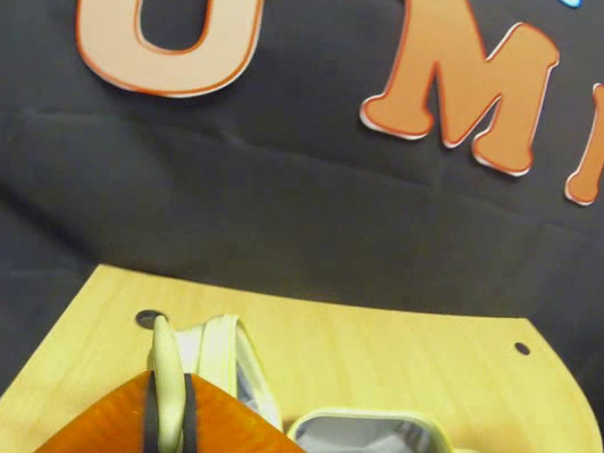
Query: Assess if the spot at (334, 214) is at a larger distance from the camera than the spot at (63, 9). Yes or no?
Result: Yes
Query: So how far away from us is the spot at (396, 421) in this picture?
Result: Roughly 41.0 cm
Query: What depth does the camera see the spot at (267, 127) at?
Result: Roughly 52.7 cm
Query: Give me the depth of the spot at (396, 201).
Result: Roughly 63.5 cm
